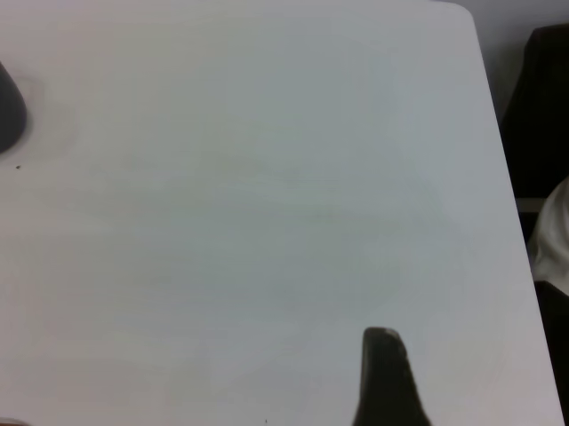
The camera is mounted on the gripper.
Point x=560, y=255 and point x=74, y=128 differ in depth, and the closer of them is point x=74, y=128.
Point x=185, y=100 appears at a camera distance of 625 millimetres.
In terms of distance to the camera, between point x=153, y=412 and point x=283, y=243 the larger belongs to point x=283, y=243.
Between point x=528, y=391 and point x=185, y=100, the distance is 460 millimetres.
The distance from the camera to point x=528, y=391 comes out to 477 millimetres.
